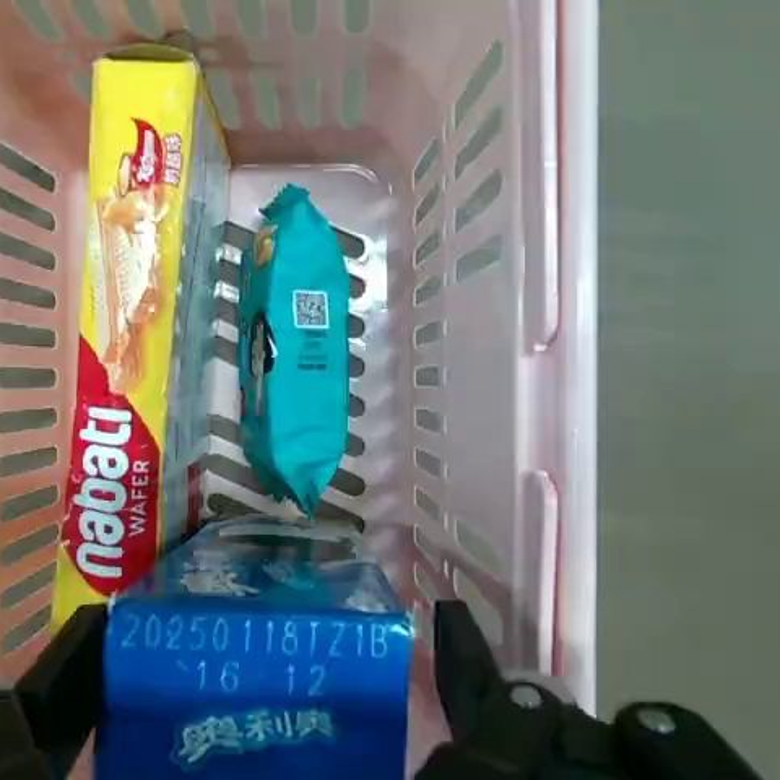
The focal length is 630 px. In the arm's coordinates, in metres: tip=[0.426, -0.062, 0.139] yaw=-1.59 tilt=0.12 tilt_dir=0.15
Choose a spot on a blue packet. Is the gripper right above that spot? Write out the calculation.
Blue packet: at (259, 676)
Spot straight below the gripper: (278, 613)
Offset right in the image ~ -0.001 m
Offset up in the image ~ 0.001 m
Image right, in the arm's axes = (cos(yaw), sin(yaw)) = (cos(-1.59), sin(-1.59)) = (-0.019, -1.000)
Image up, in the arm's axes = (-sin(yaw), cos(yaw)) = (1.000, -0.019)
Move = offset right * image right + offset up * image up = -0.001 * (-0.019, -1.000) + 0.001 * (1.000, -0.019) = (0.001, 0.001) m
New position = tip + move = (0.426, -0.062) + (0.001, 0.001) = (0.427, -0.061) m
Length of the move = sqrt(0.001**2 + 0.001**2) = 0.001 m
Lined up (within 0.02 m)? 0.001 < 0.02, so yes
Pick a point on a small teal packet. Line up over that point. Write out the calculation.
Small teal packet: at (294, 364)
Spot straight below the gripper: (278, 613)
Offset right in the image ~ 0.000 m
Offset up in the image ~ 0.065 m
Image right, in the arm's axes = (cos(yaw), sin(yaw)) = (cos(-1.59), sin(-1.59)) = (-0.019, -1.000)
Image up, in the arm's axes = (-sin(yaw), cos(yaw)) = (1.000, -0.019)
Move = offset right * image right + offset up * image up = 0.000 * (-0.019, -1.000) + 0.065 * (1.000, -0.019) = (0.065, -0.001) m
New position = tip + move = (0.426, -0.062) + (0.065, -0.001) = (0.491, -0.063) m
Length of the move = sqrt(0.065**2 + (-0.001)**2) = 0.065 m
Lined up already (within 0.02 m)? 0.065 >= 0.02, so no
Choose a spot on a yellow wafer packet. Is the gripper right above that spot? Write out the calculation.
Yellow wafer packet: at (138, 325)
Spot straight below the gripper: (278, 613)
Offset right in the image ~ -0.046 m
Offset up in the image ~ 0.075 m
Image right, in the arm's axes = (cos(yaw), sin(yaw)) = (cos(-1.59), sin(-1.59)) = (-0.019, -1.000)
Image up, in the arm's axes = (-sin(yaw), cos(yaw)) = (1.000, -0.019)
Move = offset right * image right + offset up * image up = -0.046 * (-0.019, -1.000) + 0.075 * (1.000, -0.019) = (0.076, 0.045) m
New position = tip + move = (0.426, -0.062) + (0.076, 0.045) = (0.502, -0.017) m
Length of the move = sqrt(0.076**2 + 0.045**2) = 0.088 m
Lined up (within 0.02 m)? 0.088 >= 0.02, so no
